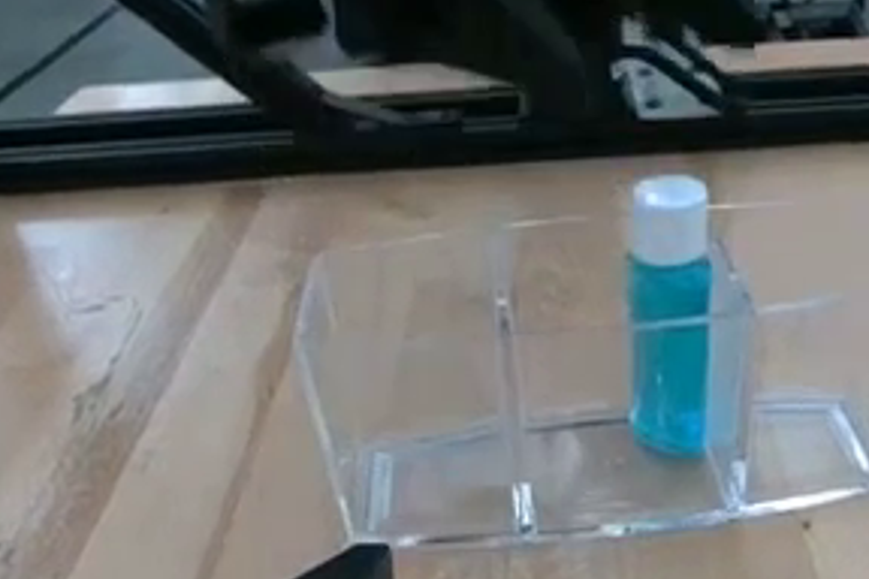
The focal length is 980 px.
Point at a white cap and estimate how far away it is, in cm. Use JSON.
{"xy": [671, 197], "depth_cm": 28.4}
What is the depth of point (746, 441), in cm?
32.9
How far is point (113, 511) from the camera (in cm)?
33.2
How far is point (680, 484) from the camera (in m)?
0.33
